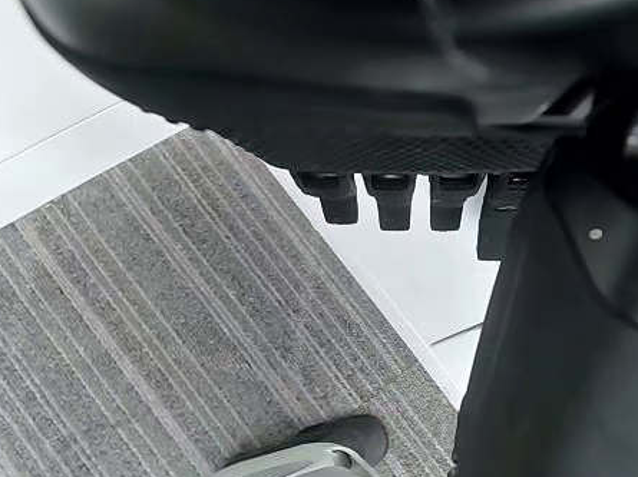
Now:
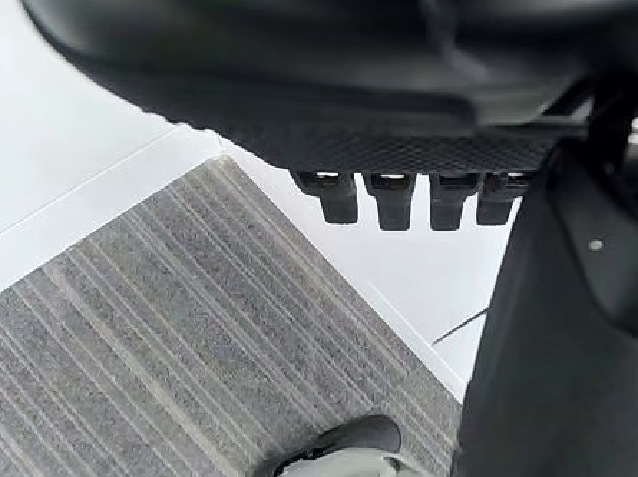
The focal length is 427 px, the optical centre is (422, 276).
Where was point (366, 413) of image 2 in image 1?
[352, 411]
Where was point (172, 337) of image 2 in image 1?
[149, 310]
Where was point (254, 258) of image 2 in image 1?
[245, 232]
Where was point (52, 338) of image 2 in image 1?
[19, 301]
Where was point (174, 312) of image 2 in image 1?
[153, 284]
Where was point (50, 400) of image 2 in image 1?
[13, 368]
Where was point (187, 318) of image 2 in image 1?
[166, 292]
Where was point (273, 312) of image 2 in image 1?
[261, 293]
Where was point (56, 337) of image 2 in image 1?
[24, 300]
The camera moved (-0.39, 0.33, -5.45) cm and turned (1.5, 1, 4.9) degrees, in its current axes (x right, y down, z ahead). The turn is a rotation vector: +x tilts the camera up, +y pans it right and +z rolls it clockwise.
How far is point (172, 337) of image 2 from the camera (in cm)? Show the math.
Same point in image 1: (149, 310)
Lens distortion: small
Corrected for the turn = (149, 310) rotated by (-1.5, -1, -4.9) degrees = (142, 346)
Disparity in x = 142 - 172 = -30 px
Pixels from centre = 142 - 422 = -280 px
Depth = (focal length × move right - pixels from centre × move ahead) / disparity = (427 × (-0.39) - (-280) × (-5.45)) / (-30) = (-166.53 - 1526) / (-30) = -1692.53 / (-30) = 56.4 cm
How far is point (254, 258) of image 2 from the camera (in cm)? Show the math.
Same point in image 1: (245, 232)
Lens distortion: small
Corrected for the turn = (245, 232) rotated by (-1.5, -1, -4.9) degrees = (234, 259)
Disparity in x = 234 - 254 = -20 px
Pixels from centre = 234 - 422 = -188 px
Depth = (focal length × move right - pixels from centre × move ahead) / disparity = (427 × (-0.39) - (-188) × (-5.45)) / (-20) = (-166.53 - 1024.6) / (-20) = -1191.13 / (-20) = 59.6 cm
